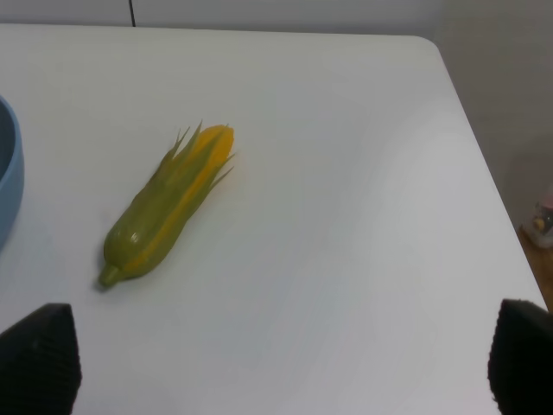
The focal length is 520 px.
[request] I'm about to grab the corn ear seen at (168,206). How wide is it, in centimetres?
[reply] About 4.8 centimetres, judging by the image.
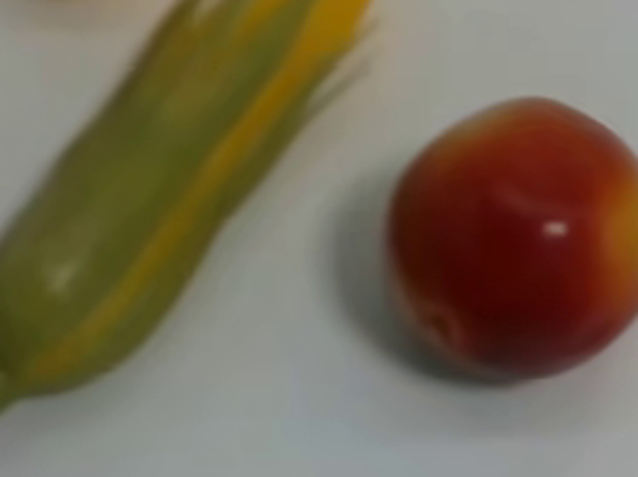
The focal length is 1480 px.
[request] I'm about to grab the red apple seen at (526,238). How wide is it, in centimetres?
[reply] About 7.8 centimetres, judging by the image.
